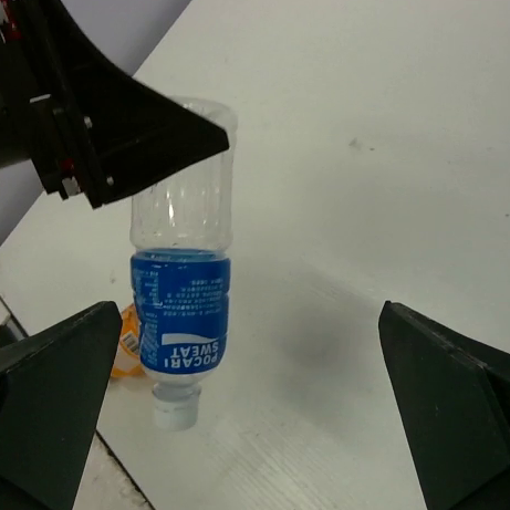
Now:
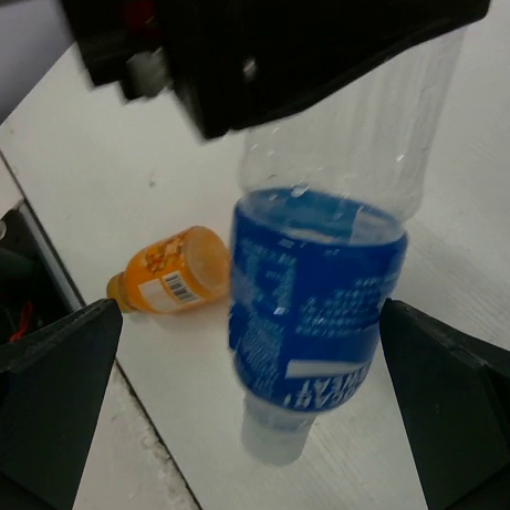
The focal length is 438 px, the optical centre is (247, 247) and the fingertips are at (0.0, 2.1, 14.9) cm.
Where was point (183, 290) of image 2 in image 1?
[136, 346]
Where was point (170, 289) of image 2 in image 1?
[127, 347]
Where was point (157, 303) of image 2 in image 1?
[121, 364]
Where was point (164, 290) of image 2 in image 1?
[123, 350]
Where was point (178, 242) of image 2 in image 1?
[129, 310]
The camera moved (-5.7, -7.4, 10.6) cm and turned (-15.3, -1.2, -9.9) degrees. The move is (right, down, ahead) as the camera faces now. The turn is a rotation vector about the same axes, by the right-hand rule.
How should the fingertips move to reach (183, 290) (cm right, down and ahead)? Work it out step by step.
Match in image 1: (136, 346)
Lens distortion: small
With the camera's turn undone = (136, 346) rotated by (15.3, 1.2, 9.9) degrees = (143, 209)
Shift in y = 209 - 290 = -81 px
Pixels from centre = 209 - 247 = -38 px
Depth = (focal length × move down - pixels from centre × move ahead) / shift = (438 × (-7.4) - (-38) × 10.6) / (-81) = (-3241.2 - (-402.8)) / (-81) = -2838.4 / (-81) = 35.0 cm
Right of the camera = (x - centre x) × depth / focal length = (183 - 247) × 35.0 / 438 = -5.1 cm
Down from the camera = (y - centre y) × depth / focal length = (290 - 247) × 35.0 / 438 = 3.4 cm
Offset = (right, down, depth) - fingertips = (-5.1, 3.4, 35.0) - (0.0, 2.1, 14.9) = (-5.1, 1.3, 20.1) cm
Between the fingers? no
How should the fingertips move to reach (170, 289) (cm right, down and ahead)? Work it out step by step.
Match in image 1: (127, 347)
Lens distortion: small
With the camera's turn undone = (127, 347) rotated by (15.3, 1.2, 9.9) degrees = (134, 208)
Shift in y = 208 - 289 = -81 px
Pixels from centre = 208 - 247 = -39 px
Depth = (focal length × move down - pixels from centre × move ahead) / shift = (438 × (-7.4) - (-39) × 10.6) / (-81) = (-3241.2 - (-413.4)) / (-81) = -2827.8 / (-81) = 34.9 cm
Right of the camera = (x - centre x) × depth / focal length = (170 - 247) × 34.9 / 438 = -6.1 cm
Down from the camera = (y - centre y) × depth / focal length = (289 - 247) × 34.9 / 438 = 3.3 cm
Offset = (right, down, depth) - fingertips = (-6.1, 3.3, 34.9) - (0.0, 2.1, 14.9) = (-6.1, 1.2, 20.0) cm
Between the fingers? no
